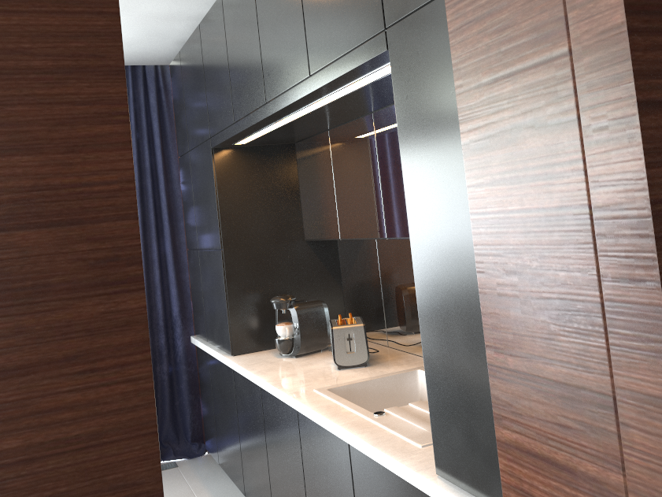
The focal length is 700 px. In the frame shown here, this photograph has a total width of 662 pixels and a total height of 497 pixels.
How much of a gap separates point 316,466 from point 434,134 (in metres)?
1.53

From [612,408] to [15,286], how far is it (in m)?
0.83

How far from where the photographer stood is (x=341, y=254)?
3944 mm

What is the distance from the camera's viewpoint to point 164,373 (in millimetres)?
4589

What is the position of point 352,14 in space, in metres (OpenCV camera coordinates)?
(0.06, -0.68, 1.96)

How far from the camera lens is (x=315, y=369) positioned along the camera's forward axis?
3.23 metres

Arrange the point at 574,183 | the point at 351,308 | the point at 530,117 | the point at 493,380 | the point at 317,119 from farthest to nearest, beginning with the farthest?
the point at 351,308
the point at 317,119
the point at 493,380
the point at 530,117
the point at 574,183

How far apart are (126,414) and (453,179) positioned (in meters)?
1.08

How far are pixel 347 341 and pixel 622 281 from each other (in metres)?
2.22

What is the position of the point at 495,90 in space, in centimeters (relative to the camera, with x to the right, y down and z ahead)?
(28, -27, 118)

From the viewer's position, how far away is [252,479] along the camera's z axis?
360cm

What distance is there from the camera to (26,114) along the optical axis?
625 mm

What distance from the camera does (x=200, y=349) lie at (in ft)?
14.7

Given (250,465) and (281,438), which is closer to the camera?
(281,438)

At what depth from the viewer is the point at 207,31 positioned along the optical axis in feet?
11.5

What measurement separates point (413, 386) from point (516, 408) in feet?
5.73

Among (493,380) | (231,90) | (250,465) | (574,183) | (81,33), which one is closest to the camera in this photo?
(81,33)

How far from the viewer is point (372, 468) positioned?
7.26 ft

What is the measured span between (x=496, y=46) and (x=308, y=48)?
1.23m

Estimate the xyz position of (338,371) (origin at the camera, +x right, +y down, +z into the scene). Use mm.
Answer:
(31, 536, 3136)

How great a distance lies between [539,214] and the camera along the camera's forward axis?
1.12 meters

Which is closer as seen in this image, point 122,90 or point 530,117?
point 122,90

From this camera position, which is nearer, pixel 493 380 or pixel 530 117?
pixel 530 117
